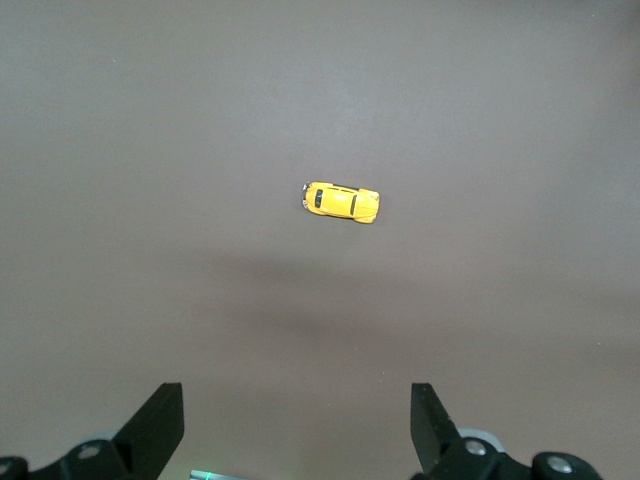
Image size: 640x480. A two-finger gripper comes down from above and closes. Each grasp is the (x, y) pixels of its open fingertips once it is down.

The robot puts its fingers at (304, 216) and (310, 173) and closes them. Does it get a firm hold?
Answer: No

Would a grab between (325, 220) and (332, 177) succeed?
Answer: Yes

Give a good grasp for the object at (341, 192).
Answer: [[336, 222], [345, 179]]

